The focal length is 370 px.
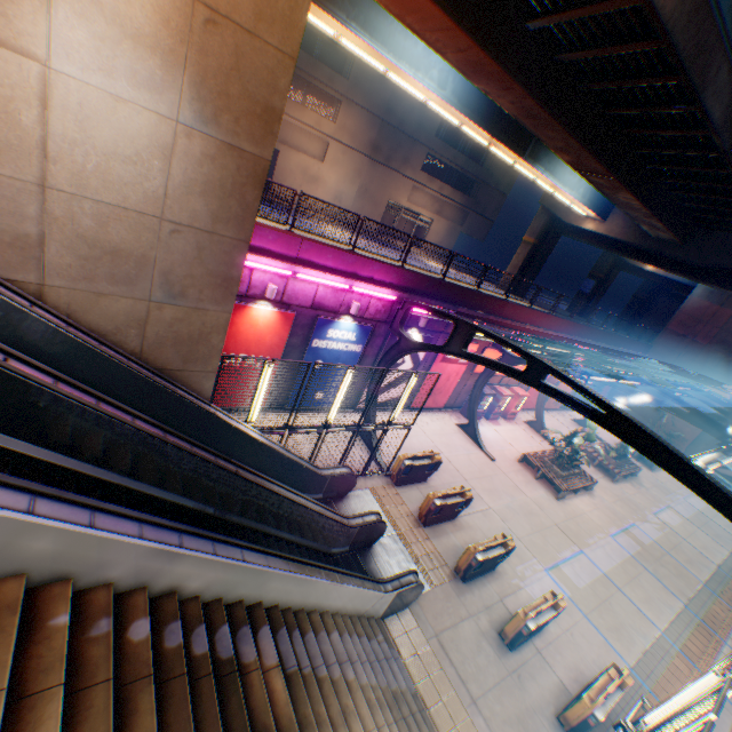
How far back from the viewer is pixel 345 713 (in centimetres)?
592

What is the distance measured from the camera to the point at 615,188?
17.8m

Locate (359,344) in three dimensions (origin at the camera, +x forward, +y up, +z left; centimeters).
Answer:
(1552, 90, 27)

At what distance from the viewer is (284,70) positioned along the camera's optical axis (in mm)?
5867

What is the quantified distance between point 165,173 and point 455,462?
51.7 feet

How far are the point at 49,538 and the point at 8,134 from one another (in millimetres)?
5203

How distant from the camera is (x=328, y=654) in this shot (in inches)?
258

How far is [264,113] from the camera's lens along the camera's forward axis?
6.06 metres

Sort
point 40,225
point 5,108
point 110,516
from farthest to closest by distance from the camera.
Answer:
point 40,225, point 5,108, point 110,516

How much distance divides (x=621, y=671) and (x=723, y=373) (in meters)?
30.1

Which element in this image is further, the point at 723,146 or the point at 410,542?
the point at 723,146

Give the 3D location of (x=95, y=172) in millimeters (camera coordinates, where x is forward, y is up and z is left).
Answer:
(5453, 2888, 4030)

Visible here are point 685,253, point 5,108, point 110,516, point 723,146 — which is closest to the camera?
point 110,516

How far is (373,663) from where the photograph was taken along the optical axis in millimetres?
7633

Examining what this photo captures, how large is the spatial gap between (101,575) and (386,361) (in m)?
12.0

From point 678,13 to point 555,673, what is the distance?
1744 centimetres

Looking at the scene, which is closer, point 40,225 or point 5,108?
point 5,108

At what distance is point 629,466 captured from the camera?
23875 millimetres

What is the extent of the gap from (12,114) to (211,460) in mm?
5516

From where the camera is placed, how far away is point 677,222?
21.5m

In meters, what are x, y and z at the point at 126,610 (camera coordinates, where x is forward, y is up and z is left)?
(4.09, -2.73, 2.68)

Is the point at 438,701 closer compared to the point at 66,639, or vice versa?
the point at 66,639

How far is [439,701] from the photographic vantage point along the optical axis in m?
8.41
